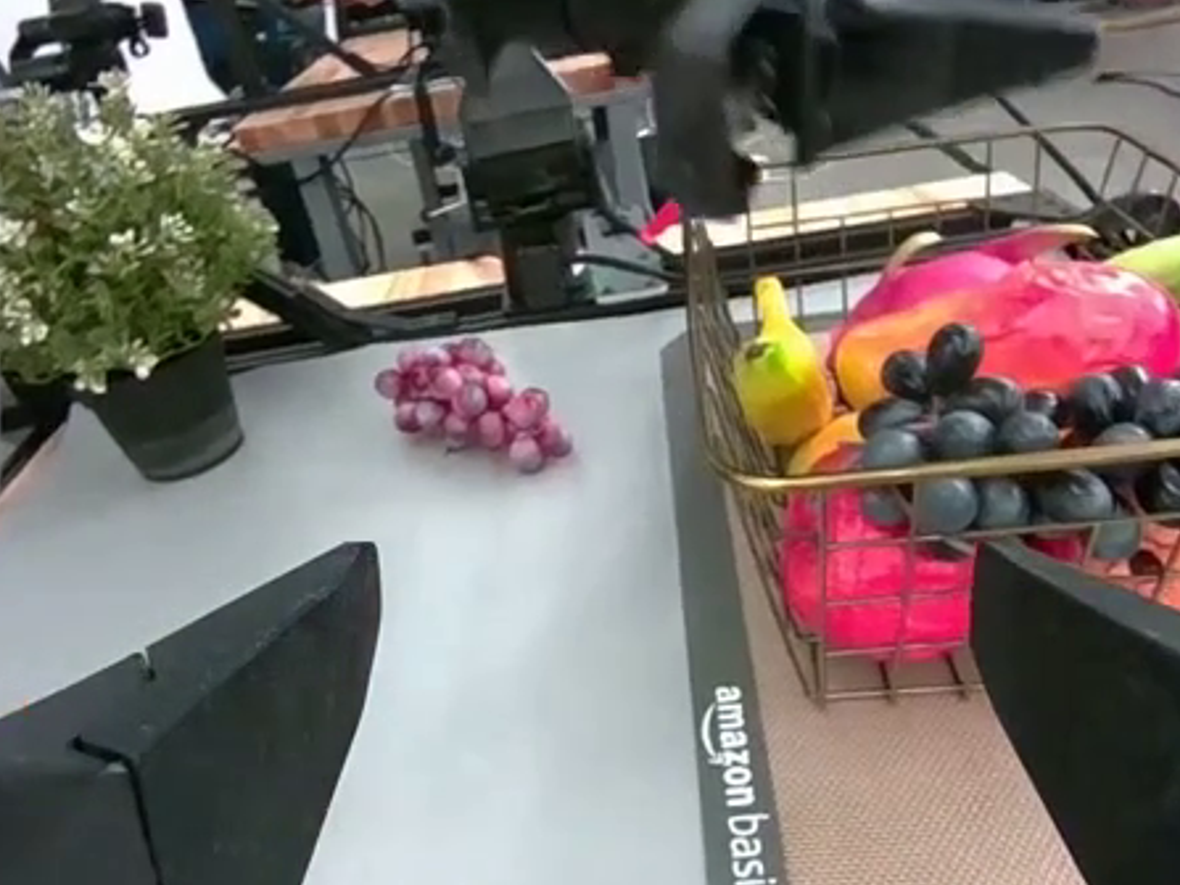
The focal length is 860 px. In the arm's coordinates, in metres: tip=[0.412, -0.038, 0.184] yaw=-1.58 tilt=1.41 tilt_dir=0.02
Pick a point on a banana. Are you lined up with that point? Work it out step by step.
Banana: pixel (780, 368)
Going straight down, the gripper lands: below the image
Offset right in the image ≈ 0.045 m
Offset up in the image ≈ 0.222 m
Image right, in the arm's axes = (cos(yaw), sin(yaw)) = (cos(-1.58), sin(-1.58)) = (-0.009, -1.000)
Image up, in the arm's axes = (-sin(yaw), cos(yaw)) = (1.000, -0.009)
Move = offset right * image right + offset up * image up = 0.045 * (-0.009, -1.000) + 0.222 * (1.000, -0.009) = (0.222, -0.047) m
New position = tip + move = (0.412, -0.038) + (0.222, -0.047) = (0.634, -0.085) m
Distance to move = sqrt(0.222^2 + (-0.047)^2) = 0.227 m
Lined up (within 0.02 m)? 0.227 >= 0.02, so no
